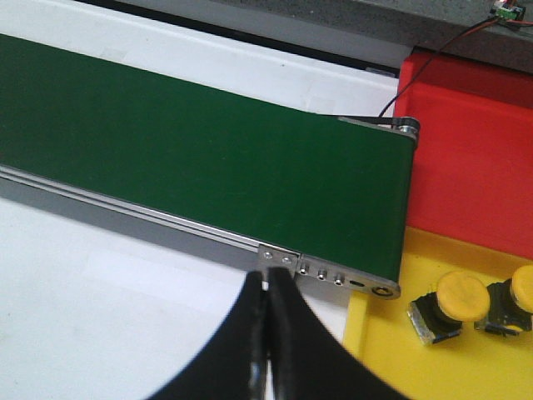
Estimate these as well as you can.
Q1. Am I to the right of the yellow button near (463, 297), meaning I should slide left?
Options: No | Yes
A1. No

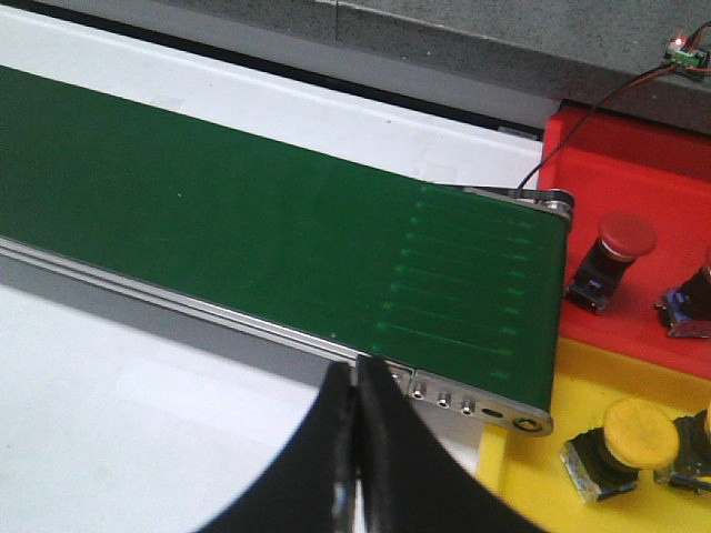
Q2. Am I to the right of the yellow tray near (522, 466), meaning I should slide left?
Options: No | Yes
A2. No

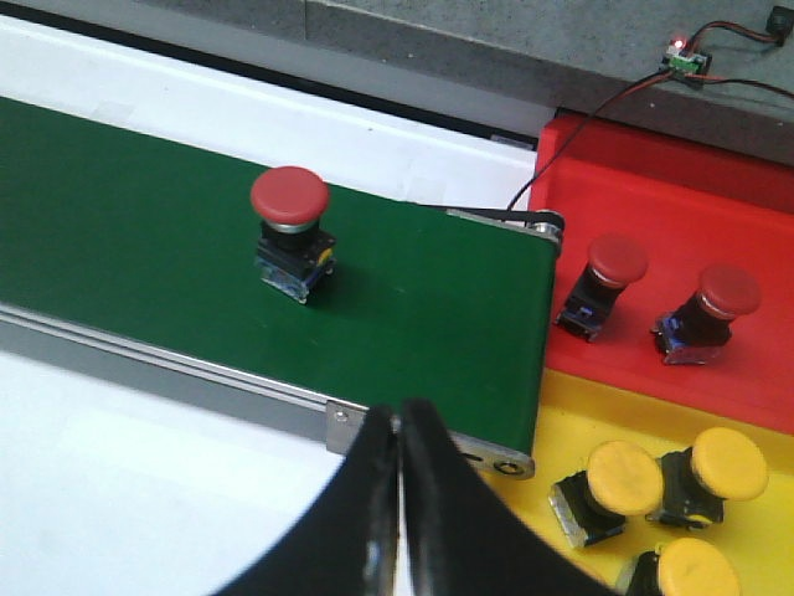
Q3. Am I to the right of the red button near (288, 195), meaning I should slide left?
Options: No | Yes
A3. Yes

